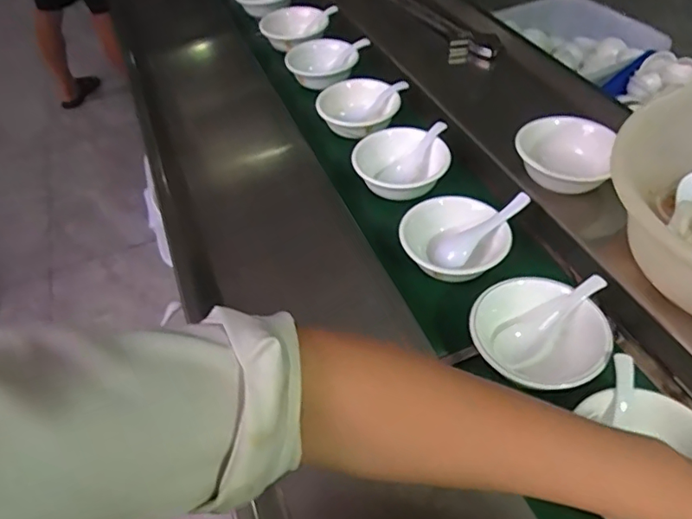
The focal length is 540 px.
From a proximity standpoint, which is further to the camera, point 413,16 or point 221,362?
point 413,16

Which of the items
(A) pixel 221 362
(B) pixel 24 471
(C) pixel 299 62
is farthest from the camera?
(C) pixel 299 62

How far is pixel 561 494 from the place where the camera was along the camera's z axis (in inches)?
10.52

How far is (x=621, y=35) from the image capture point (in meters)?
1.95

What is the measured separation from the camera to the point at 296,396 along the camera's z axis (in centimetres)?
25.4

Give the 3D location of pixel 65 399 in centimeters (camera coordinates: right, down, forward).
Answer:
(-10.0, 5.0, 19.2)

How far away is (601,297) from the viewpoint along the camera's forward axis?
20.99 inches

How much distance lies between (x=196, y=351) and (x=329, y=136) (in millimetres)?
551

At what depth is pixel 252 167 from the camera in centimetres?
153.9

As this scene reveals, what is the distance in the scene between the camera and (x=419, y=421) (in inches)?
10.52

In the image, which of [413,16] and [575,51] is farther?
[575,51]

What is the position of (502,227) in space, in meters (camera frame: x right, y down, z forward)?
(0.161, -0.033, 0.552)

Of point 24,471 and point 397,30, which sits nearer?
point 24,471

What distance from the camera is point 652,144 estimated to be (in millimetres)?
485

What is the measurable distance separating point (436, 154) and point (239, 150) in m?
0.95

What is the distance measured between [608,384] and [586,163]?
0.28 metres

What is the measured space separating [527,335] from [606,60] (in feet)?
5.70

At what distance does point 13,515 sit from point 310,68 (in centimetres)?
76.7

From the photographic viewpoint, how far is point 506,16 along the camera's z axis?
199.0 cm

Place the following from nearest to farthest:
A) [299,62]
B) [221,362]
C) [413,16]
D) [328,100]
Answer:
[221,362] < [328,100] < [299,62] < [413,16]

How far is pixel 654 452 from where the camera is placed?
276mm

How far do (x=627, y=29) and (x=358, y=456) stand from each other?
2.13 m

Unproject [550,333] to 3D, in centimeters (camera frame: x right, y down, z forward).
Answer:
(18.2, 6.6, 48.1)
